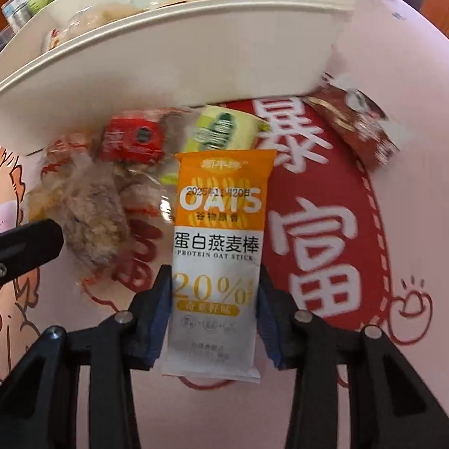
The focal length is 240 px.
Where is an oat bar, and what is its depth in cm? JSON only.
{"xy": [217, 252], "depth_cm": 10.3}
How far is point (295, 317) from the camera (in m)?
0.07
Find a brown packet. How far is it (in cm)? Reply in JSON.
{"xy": [357, 122], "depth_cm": 13.3}
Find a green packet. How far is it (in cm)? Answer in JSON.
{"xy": [219, 130], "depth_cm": 14.2}
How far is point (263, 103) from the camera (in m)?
0.17
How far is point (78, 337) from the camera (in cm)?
6.7
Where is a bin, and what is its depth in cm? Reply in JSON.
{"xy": [152, 56], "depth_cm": 11.6}
